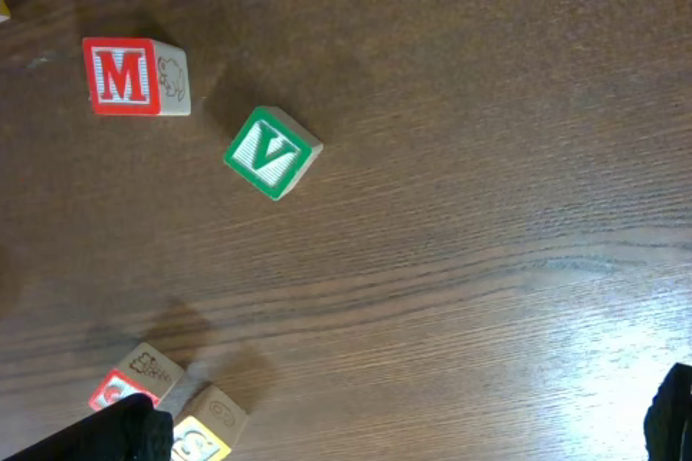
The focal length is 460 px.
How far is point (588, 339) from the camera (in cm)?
25.7
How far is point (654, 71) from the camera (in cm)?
21.6
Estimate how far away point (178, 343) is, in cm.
26.6
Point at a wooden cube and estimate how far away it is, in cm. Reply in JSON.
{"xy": [212, 419], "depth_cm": 25.5}
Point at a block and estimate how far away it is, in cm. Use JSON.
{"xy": [272, 151], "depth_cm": 20.2}
